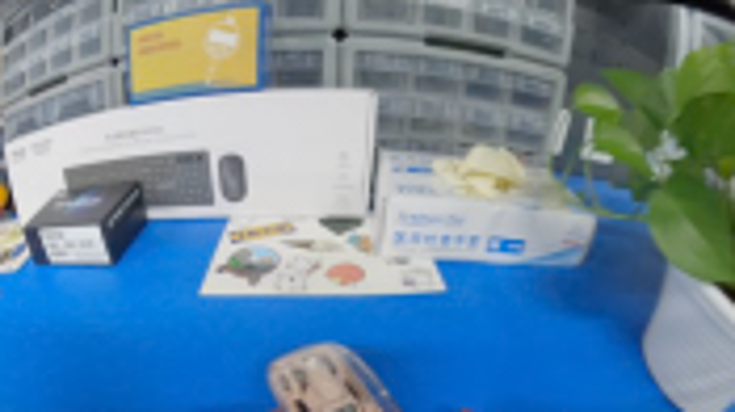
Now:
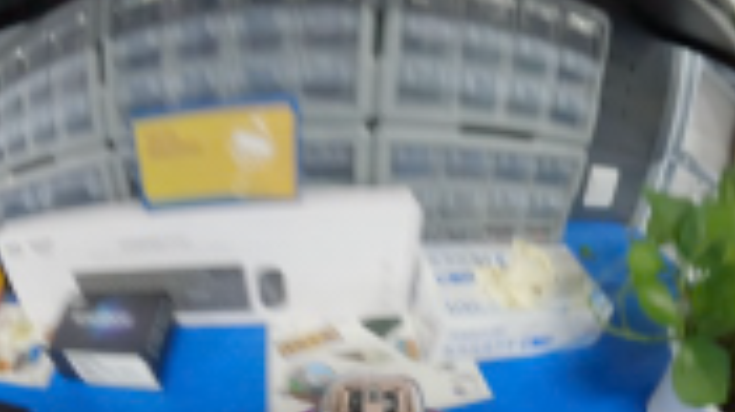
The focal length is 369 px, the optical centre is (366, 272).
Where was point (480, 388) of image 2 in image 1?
[434, 281]
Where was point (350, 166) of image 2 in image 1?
[319, 71]
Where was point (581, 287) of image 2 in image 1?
[555, 193]
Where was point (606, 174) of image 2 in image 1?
hidden
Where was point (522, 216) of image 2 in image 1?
[501, 137]
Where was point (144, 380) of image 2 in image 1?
[101, 254]
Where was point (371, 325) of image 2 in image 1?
[329, 224]
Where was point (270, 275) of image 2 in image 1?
[230, 159]
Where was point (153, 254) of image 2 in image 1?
[132, 144]
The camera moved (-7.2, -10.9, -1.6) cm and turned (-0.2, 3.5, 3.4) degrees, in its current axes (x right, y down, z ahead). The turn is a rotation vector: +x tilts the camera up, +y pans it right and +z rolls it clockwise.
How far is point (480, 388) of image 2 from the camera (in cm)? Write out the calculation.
In image 1: (434, 281)
Lens distortion: too large to triangulate
Estimated depth ≈ 33.9 cm
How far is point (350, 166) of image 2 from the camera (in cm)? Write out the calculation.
In image 1: (319, 71)
Lens distortion: too large to triangulate
Estimated depth ≈ 37.6 cm
